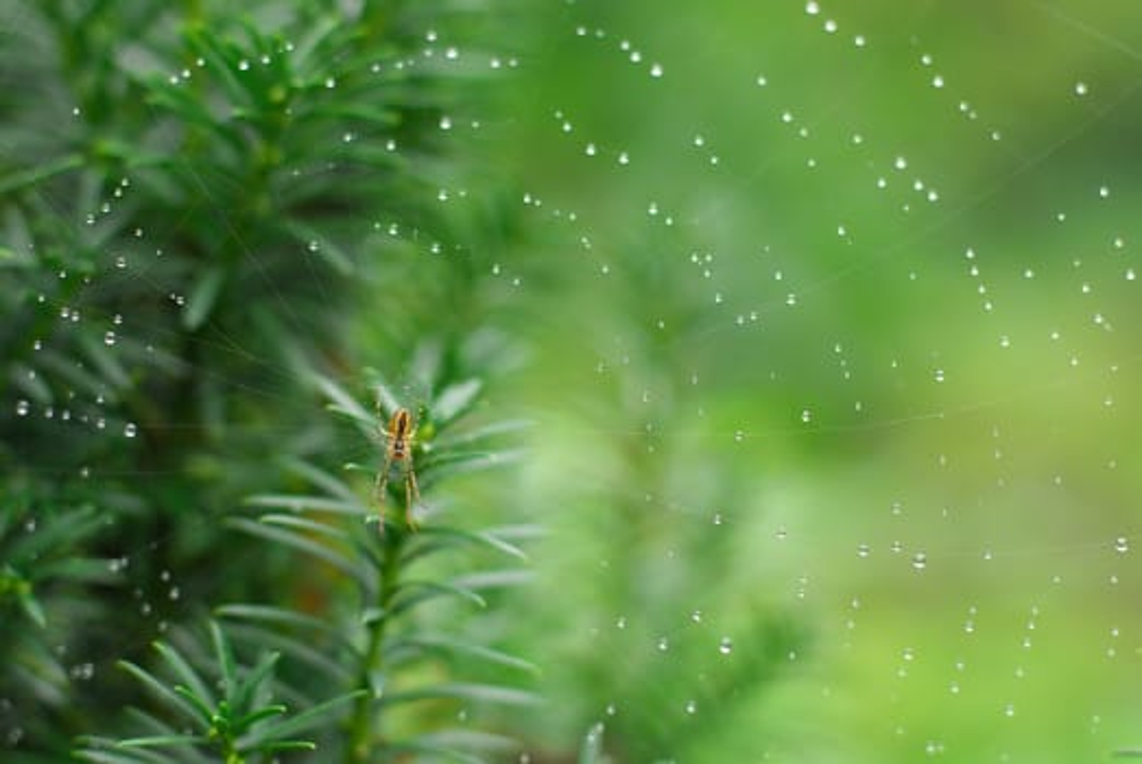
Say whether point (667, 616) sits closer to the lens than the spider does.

nope

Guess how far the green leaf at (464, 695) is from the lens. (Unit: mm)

Estimated at 338 millimetres.

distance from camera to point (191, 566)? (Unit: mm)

Looks like 377 millimetres.

